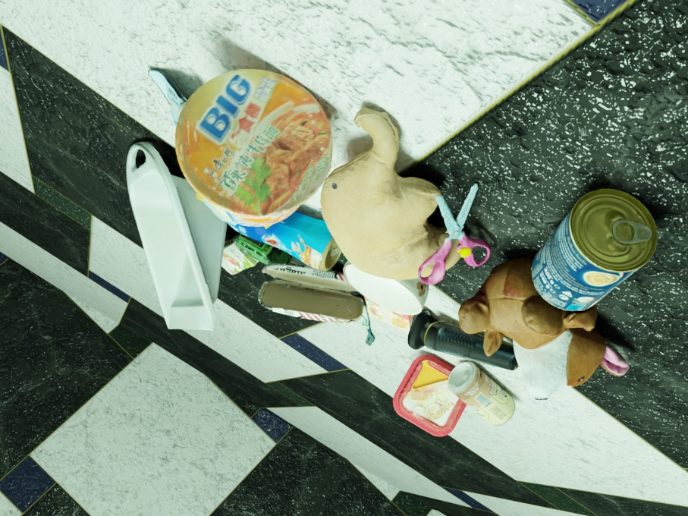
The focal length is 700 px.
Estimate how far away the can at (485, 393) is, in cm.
114.3
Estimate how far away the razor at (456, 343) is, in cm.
101.0
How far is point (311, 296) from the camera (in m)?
1.020
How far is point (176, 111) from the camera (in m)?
0.835
